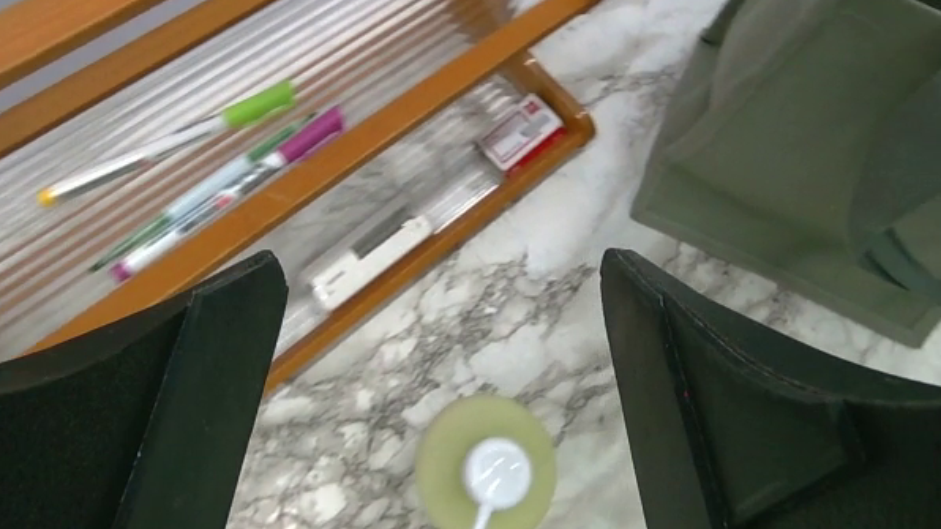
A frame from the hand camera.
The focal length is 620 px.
1. left/right distance from the fingertips to the canvas bag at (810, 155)
I need it in centimeters. Number only. Use signs: + is right.
+20.3
2. Let me know the depth of the canvas bag. I need it in centimeters. Number only.
35.2
